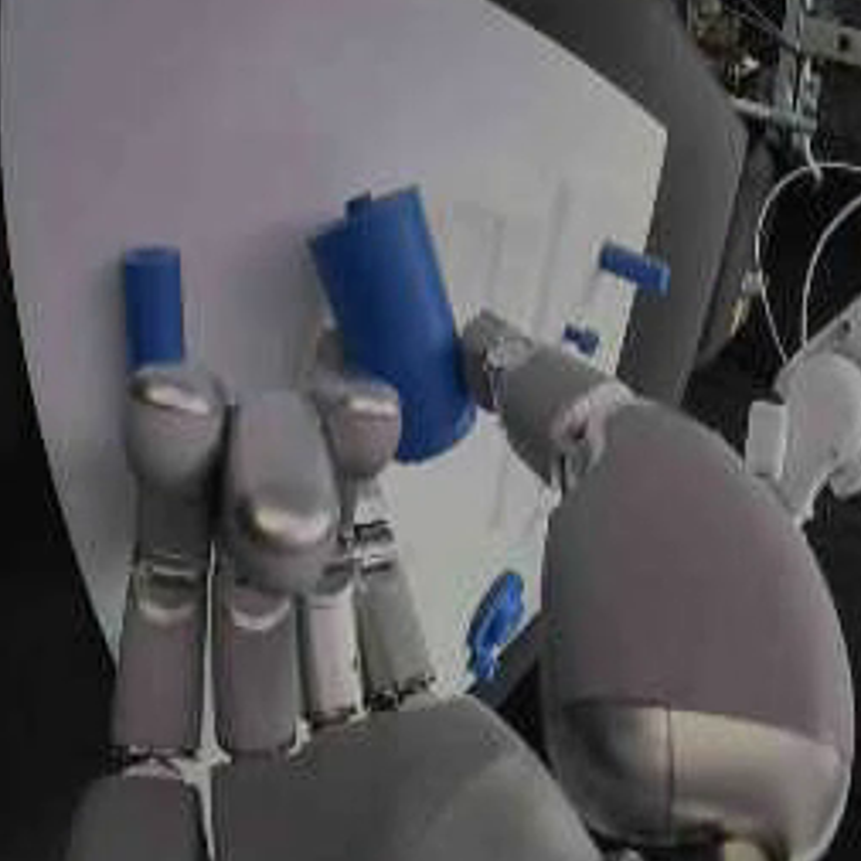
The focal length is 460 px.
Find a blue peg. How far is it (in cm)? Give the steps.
Pixel: (396, 321)
Endpoints: (341, 342), (449, 313)
Apparent size = sqrt((449 - 341)**2 + (342 - 313)**2) = 112 px
Actual size ~ 3.2 cm
Distance from the camera = focal length * actual size / apparent size = 460 * 3.2 / 112 = 13.1 cm
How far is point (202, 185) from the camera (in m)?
0.103
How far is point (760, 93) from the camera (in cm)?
123.9
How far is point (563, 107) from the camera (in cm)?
19.9
